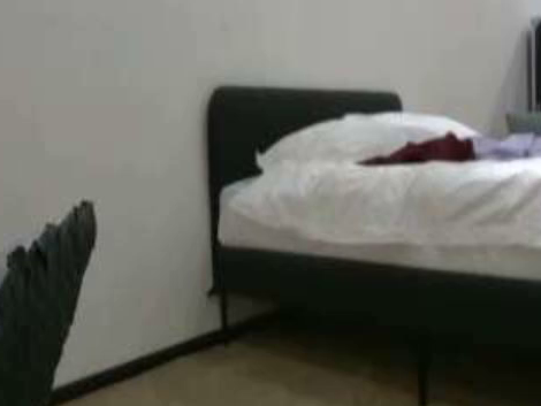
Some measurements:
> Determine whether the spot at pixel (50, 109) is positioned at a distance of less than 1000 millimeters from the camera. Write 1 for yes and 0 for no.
0
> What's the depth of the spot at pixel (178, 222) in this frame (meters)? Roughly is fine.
2.21 meters
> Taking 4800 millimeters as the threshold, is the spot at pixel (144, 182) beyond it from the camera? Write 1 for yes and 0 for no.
0
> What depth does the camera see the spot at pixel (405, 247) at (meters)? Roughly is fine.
1.65 meters
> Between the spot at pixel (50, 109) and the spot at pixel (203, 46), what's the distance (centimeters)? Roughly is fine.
66 centimeters
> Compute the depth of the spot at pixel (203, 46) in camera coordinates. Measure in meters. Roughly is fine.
2.28 meters
